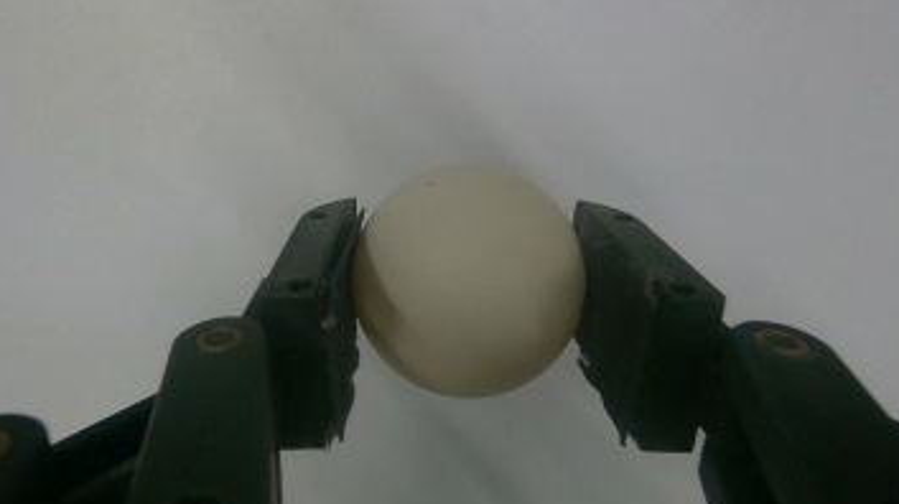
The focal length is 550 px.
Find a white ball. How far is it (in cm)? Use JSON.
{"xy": [467, 260], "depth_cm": 8.5}
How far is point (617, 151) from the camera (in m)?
0.20
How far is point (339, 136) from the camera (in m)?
0.19
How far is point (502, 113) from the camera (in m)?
0.20
